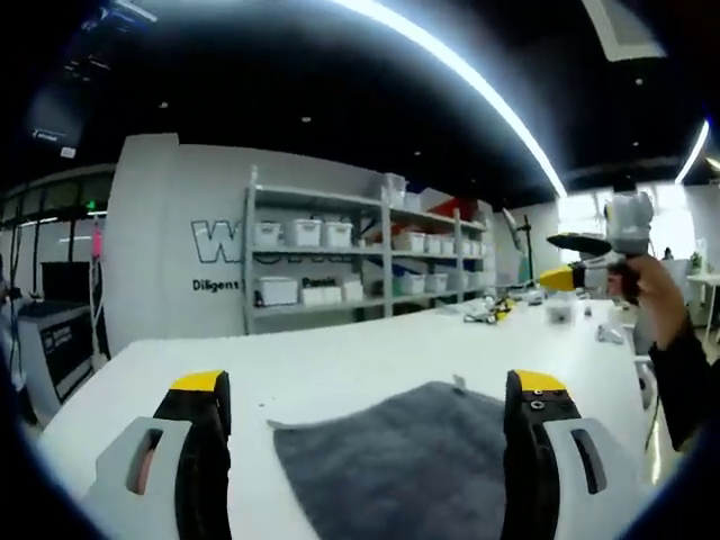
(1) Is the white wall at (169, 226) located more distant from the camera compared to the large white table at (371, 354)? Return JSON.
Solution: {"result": true}
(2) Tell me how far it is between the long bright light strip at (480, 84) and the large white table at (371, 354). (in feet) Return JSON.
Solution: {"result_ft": 7.5}
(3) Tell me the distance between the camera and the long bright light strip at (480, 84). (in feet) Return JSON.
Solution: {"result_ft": 4.8}
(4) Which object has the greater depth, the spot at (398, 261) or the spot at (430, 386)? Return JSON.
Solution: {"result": "spot at (398, 261)"}
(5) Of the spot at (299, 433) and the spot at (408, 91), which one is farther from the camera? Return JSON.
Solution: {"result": "spot at (408, 91)"}
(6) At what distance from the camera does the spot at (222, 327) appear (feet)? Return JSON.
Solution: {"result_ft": 7.1}
